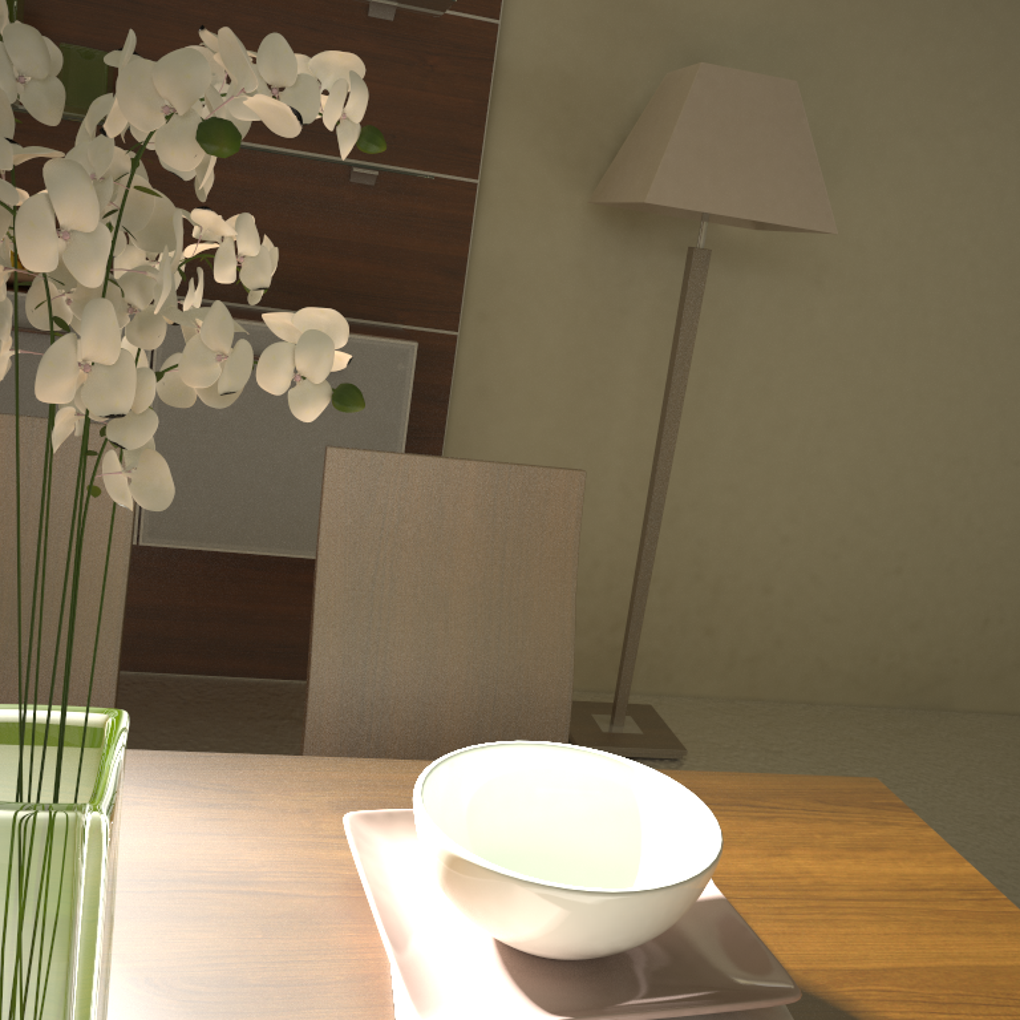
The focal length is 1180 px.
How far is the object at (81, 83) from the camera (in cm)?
275.3
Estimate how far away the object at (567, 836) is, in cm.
89.2
